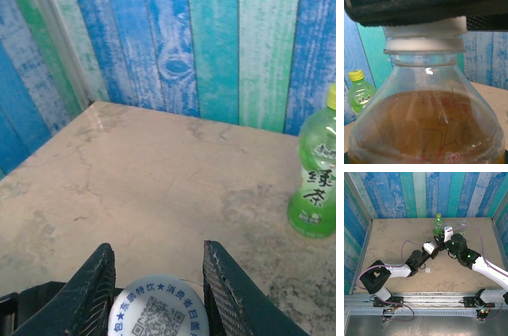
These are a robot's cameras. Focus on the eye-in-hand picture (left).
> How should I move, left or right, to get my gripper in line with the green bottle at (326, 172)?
Right
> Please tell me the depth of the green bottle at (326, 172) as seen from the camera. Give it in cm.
31.2 cm
